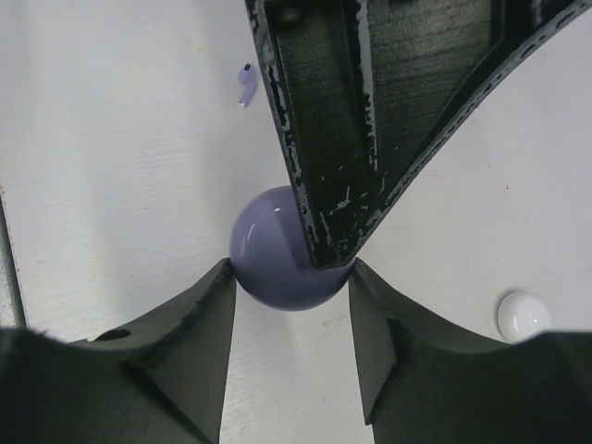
Depth-wise, how much farther is the lavender earbud at (247, 83) than the surface at (465, 36)?
Answer: 19.6 cm
Which is at less depth: the surface at (400, 100) or the lavender case at (278, 268)?
Answer: the surface at (400, 100)
Camera distance of the surface at (448, 96)?
Answer: 9.4 cm
